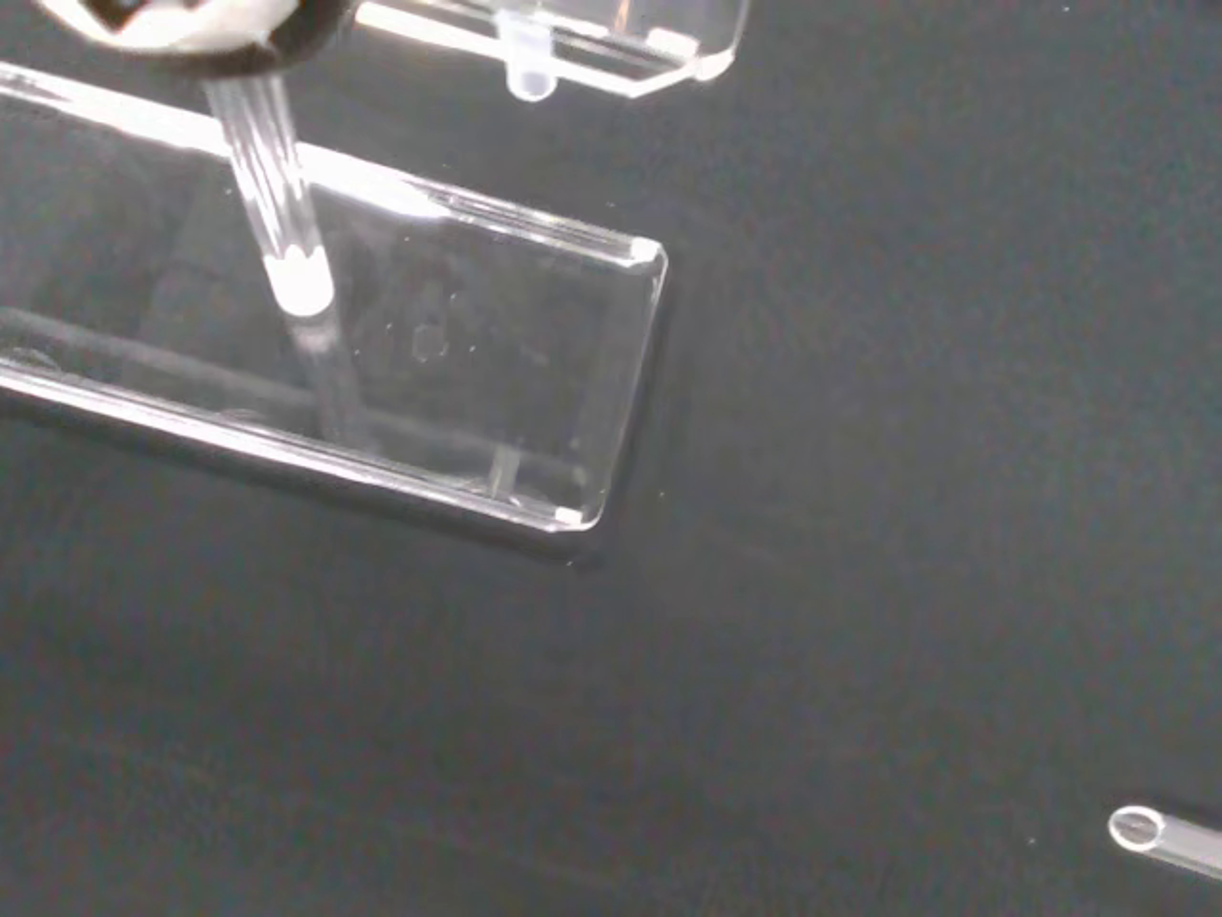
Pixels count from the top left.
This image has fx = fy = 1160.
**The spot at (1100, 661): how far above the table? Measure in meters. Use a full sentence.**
Relative to the table, the height of the spot at (1100, 661) is 0.000 metres.

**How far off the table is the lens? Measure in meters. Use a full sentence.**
The camera is 0.316 metres above the table.

